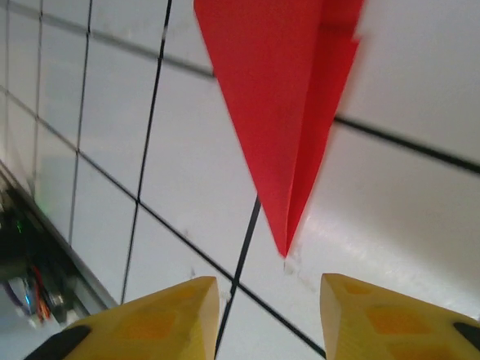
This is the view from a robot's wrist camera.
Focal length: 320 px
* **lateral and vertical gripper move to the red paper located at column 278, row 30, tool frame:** right by 1 cm and up by 7 cm
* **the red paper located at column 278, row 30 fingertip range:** 11 cm
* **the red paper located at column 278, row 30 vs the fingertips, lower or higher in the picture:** higher
